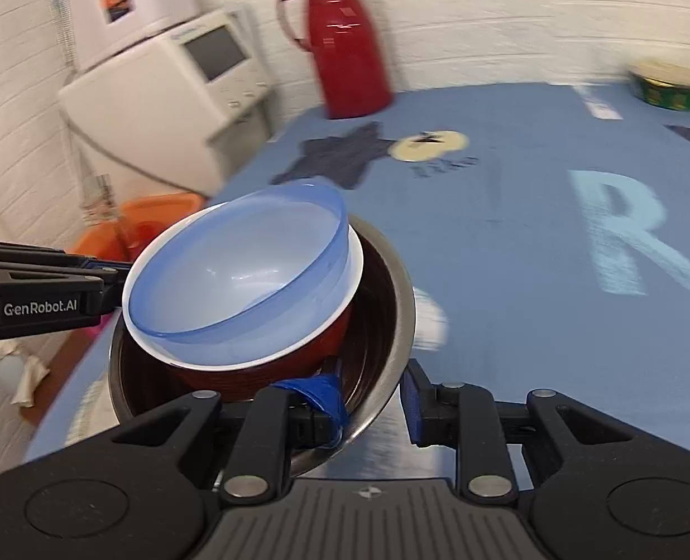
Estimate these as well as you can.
Looking at this photo, what's the depth of the surface at x=278, y=332?
1) 0.06 metres 2) 0.01 metres 3) 0.12 metres 4) 0.03 metres
3
I want to know how far the surface at x=86, y=251 is from the camera.
1) 0.51 metres 2) 0.81 metres
2
hey which is further back, the surface at x=658, y=71 or the surface at x=618, y=71
1) the surface at x=658, y=71 2) the surface at x=618, y=71
2
Camera-to-surface at x=161, y=44 range?
1) 0.34 metres 2) 0.61 metres
2
What's nearer the camera in this picture, the surface at x=507, y=230 or the surface at x=554, y=449?
1) the surface at x=507, y=230 2) the surface at x=554, y=449
2
